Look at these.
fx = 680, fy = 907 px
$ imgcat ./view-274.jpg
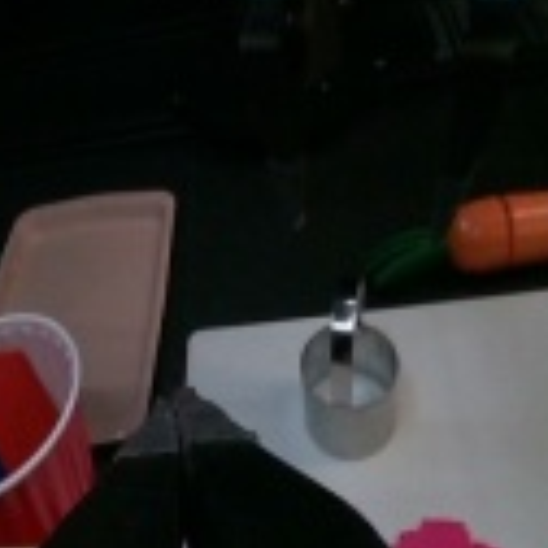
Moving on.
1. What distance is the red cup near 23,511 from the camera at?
About 29.6 centimetres.
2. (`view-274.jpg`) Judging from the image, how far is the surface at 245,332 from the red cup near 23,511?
Around 22.0 centimetres.
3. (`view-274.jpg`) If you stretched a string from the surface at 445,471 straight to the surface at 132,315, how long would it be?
Around 24.3 centimetres.
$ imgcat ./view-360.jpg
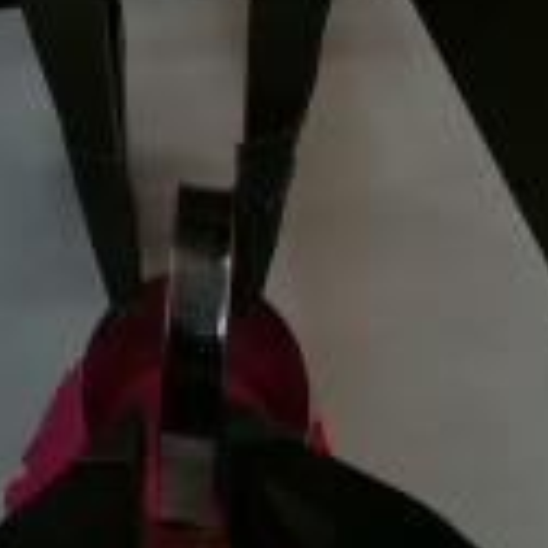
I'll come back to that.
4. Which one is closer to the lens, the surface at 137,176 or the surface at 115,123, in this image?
Going with the surface at 115,123.
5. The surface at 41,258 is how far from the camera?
Roughly 23.7 centimetres from the viewpoint.
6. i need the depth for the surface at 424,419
The depth is 23.3 centimetres.
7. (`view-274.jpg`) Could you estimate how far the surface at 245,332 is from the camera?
Approximately 48.8 centimetres.
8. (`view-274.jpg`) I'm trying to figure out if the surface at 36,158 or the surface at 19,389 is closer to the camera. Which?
The nearer one is the surface at 19,389.
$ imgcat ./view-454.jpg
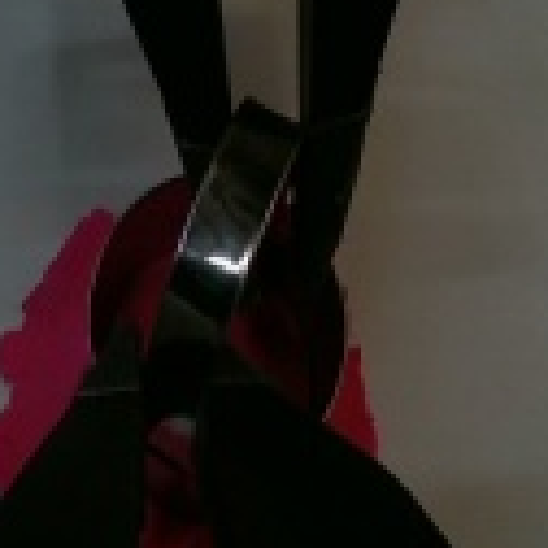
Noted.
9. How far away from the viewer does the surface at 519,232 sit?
I'd estimate 20.2 centimetres.
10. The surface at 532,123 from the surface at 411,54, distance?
Close to 3.8 centimetres.
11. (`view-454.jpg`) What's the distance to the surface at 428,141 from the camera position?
That's 20.5 centimetres.
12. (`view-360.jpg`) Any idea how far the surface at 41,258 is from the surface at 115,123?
Roughly 9.1 centimetres in a straight line.
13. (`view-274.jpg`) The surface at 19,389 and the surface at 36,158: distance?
About 37.7 centimetres, straight-line.
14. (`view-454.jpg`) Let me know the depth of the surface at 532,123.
Roughly 21.2 centimetres.
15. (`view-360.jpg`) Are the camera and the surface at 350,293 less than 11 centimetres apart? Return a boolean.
false
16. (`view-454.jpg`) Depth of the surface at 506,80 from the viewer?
The surface at 506,80 sits about 21.5 centimetres away.
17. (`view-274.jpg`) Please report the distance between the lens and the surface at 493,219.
I'd estimate 48.8 centimetres.
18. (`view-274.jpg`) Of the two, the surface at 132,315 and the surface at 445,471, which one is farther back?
The surface at 132,315.
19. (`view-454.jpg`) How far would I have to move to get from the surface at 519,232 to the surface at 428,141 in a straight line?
About 3.1 centimetres, straight-line.
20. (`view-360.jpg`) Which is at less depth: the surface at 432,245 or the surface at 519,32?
I'd say the surface at 432,245.
